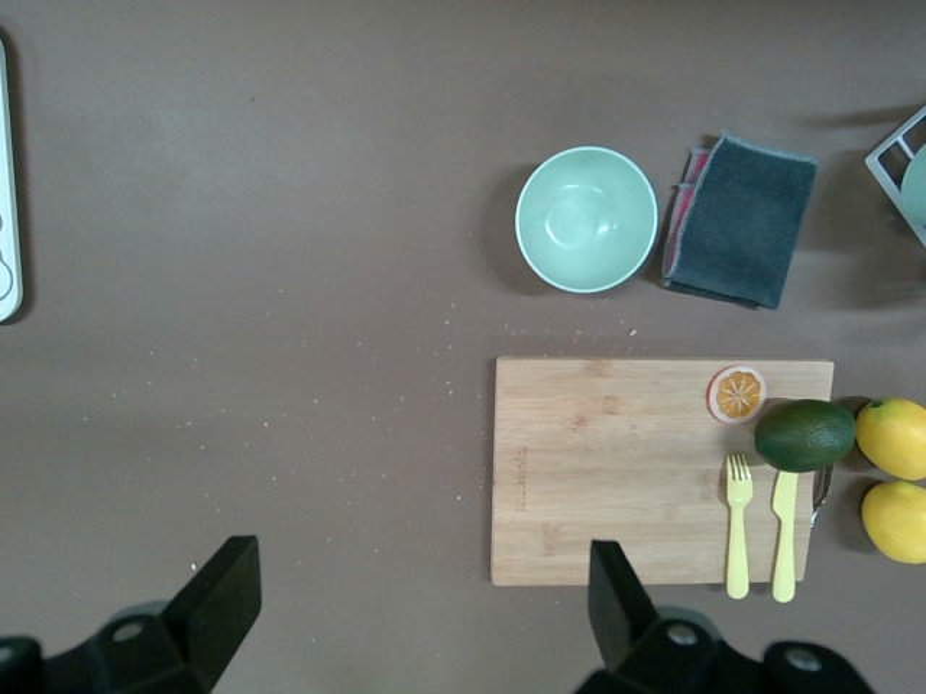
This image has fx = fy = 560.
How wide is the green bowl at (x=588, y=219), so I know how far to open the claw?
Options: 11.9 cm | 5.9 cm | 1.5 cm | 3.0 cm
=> 11.9 cm
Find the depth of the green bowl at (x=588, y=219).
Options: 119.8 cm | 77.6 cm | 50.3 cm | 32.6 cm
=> 50.3 cm
